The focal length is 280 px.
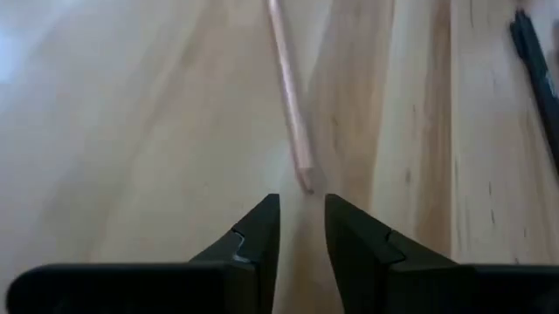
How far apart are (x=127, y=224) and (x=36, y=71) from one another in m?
0.088

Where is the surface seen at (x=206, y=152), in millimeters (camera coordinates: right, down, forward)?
(-33, -3, 125)

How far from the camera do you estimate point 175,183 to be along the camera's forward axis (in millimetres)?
117

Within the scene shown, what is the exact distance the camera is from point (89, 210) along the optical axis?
0.105 meters

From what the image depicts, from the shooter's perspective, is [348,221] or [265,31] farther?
[265,31]

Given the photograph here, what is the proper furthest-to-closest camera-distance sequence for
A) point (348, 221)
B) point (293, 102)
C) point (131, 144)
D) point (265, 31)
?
point (265, 31)
point (293, 102)
point (131, 144)
point (348, 221)

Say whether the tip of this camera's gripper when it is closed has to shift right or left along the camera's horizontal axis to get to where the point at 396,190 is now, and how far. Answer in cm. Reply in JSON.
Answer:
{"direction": "right", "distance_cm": 4.7}

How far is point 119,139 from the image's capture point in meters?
0.120

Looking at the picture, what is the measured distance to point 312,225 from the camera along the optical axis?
0.118 meters

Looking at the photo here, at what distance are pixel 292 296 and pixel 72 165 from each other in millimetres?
100

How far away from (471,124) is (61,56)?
223mm

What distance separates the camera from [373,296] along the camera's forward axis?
6.5 cm

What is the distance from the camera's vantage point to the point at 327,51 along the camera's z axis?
0.168m

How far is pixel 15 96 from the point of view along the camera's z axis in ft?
0.399

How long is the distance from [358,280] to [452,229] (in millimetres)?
87

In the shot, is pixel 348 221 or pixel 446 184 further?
pixel 446 184

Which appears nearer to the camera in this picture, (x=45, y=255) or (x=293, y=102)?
(x=45, y=255)

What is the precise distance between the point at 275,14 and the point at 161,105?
0.091 m

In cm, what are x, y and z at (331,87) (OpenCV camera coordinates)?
(2.8, -4.0, 15.7)

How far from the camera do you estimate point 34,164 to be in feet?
0.356

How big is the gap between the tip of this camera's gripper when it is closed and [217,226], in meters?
0.037

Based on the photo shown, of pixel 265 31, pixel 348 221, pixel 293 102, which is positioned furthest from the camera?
pixel 265 31

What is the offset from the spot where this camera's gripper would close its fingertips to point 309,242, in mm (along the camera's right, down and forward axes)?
(1, 15, 5)

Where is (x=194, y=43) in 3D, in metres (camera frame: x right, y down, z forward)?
(-0.047, -0.063, 0.152)

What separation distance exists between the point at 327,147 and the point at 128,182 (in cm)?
9.1

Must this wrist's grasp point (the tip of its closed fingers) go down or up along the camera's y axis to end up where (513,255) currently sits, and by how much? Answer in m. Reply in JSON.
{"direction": "down", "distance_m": 0.028}

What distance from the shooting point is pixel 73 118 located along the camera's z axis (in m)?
0.121
